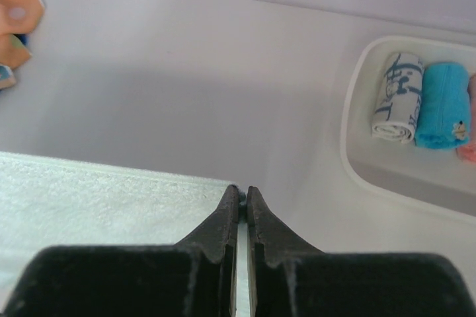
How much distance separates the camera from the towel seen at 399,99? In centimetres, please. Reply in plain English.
Relative to the camera, the towel seen at 399,99 sits at a depth of 43.0 cm.
